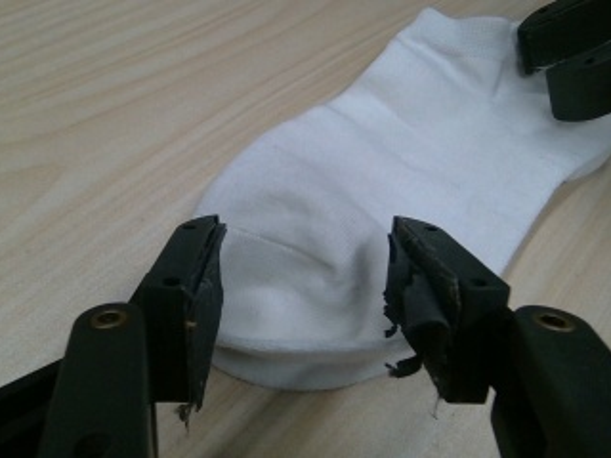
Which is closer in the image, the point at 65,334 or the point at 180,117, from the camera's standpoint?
the point at 65,334

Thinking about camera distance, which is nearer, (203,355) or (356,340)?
(203,355)

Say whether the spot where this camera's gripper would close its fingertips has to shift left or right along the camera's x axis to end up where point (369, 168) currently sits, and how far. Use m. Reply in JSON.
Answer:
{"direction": "right", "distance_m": 0.020}

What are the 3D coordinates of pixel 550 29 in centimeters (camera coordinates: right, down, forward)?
(9.8, -8.0, 17.3)

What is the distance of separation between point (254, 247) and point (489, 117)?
0.372 feet

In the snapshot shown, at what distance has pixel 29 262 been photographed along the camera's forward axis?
0.110m

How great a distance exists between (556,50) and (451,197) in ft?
0.313

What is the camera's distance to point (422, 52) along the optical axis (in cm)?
16.7

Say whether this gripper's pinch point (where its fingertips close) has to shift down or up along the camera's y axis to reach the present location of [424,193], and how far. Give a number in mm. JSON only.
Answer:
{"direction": "up", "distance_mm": 19}

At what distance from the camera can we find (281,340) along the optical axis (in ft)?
0.307

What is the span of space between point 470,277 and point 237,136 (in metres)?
0.102

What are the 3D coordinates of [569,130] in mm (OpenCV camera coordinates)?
(104, -39, 173)

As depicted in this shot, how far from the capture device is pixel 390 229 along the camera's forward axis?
118 mm

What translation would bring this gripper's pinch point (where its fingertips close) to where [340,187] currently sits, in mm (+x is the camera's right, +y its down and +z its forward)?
(10, -19, 7)

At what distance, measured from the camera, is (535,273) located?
14.2cm

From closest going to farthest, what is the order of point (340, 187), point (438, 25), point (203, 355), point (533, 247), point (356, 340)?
1. point (203, 355)
2. point (356, 340)
3. point (340, 187)
4. point (533, 247)
5. point (438, 25)

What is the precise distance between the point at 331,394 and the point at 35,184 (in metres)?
0.108

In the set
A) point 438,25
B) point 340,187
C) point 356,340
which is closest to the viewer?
point 356,340

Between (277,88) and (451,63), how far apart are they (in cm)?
7.0

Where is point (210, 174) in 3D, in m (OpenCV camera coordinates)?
(-0.032, -0.018, 0.138)

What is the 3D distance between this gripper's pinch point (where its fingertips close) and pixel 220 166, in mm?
49

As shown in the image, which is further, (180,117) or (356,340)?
(180,117)

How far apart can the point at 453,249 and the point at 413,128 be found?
0.077 meters

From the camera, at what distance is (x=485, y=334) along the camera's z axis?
69mm

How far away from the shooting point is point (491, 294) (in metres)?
0.069

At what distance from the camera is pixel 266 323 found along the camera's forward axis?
9.4cm

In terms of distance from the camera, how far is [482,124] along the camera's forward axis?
159 millimetres
